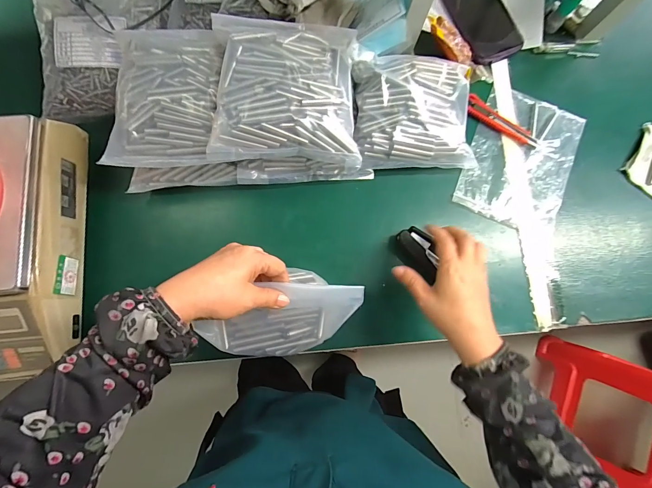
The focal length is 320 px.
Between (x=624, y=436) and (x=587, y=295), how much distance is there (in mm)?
1119

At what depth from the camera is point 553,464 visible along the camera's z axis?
0.827 ft

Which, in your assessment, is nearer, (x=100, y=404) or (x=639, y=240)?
(x=100, y=404)

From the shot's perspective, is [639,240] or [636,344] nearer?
[639,240]

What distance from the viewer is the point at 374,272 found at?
1.492ft

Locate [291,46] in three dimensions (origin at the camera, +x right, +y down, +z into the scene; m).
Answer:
(-0.043, -0.247, 0.404)

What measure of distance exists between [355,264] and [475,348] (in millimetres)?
200

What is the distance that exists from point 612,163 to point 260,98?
52.4 cm

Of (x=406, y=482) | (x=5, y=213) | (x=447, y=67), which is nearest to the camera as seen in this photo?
(x=406, y=482)

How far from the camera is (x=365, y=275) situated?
1.496 feet

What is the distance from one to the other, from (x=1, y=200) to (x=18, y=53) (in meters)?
0.428

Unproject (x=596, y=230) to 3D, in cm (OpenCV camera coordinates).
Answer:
(39.0, -2.0, 46.7)

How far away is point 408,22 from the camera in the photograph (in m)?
0.434

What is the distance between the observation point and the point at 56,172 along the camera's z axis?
40.7 centimetres

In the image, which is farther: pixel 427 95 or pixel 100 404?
pixel 427 95

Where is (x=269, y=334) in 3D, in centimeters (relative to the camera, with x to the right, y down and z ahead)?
(-6.1, 9.8, 35.2)

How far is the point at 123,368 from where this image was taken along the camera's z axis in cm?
22.7

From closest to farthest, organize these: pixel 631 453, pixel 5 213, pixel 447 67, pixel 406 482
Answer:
pixel 406 482 → pixel 5 213 → pixel 447 67 → pixel 631 453

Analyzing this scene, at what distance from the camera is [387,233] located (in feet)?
1.512

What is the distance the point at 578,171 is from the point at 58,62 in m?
0.776

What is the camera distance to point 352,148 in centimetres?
41.2

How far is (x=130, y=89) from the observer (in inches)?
15.76

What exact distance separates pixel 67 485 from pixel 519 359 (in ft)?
1.185
